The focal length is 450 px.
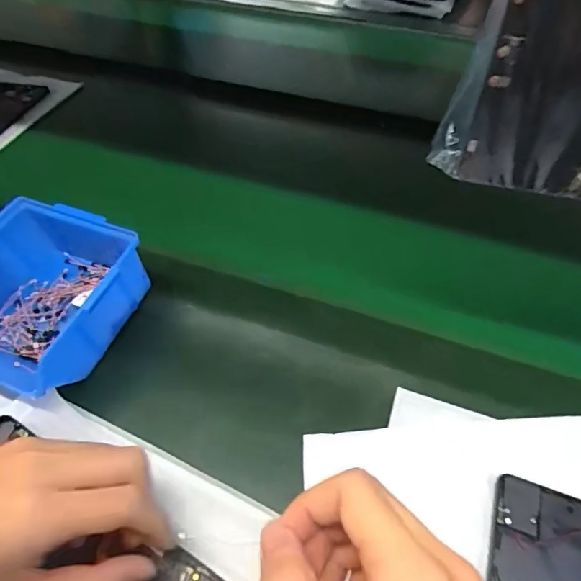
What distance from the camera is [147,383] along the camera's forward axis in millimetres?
348

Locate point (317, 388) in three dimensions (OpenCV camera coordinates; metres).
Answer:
(0.020, 0.072, 0.343)

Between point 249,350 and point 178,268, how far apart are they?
0.117 metres

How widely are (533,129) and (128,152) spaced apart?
47.7 centimetres

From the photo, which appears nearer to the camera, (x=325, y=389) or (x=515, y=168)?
(x=515, y=168)

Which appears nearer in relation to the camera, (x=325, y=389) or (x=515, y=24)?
(x=515, y=24)

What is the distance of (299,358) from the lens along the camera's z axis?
357 millimetres

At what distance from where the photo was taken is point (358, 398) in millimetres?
336

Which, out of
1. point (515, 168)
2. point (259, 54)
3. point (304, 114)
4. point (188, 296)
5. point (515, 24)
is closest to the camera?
point (515, 24)

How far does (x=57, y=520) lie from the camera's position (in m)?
0.211

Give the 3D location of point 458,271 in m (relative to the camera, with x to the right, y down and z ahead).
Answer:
(0.154, -0.019, 0.410)

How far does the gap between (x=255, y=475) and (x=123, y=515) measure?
0.101 meters

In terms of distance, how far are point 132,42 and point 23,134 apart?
42.5 centimetres

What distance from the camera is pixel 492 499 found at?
0.288 metres

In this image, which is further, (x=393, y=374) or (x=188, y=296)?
(x=188, y=296)

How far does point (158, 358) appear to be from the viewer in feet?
1.183

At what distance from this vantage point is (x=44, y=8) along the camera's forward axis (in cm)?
98.5

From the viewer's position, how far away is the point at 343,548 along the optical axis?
0.701ft

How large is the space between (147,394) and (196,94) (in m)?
0.474

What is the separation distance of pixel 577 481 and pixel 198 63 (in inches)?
34.81

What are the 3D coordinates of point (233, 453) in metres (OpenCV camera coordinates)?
(-0.038, 0.110, 0.318)

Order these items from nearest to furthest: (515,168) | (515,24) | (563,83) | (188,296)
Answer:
(515,24) → (563,83) → (515,168) → (188,296)

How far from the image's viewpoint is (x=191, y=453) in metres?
0.317
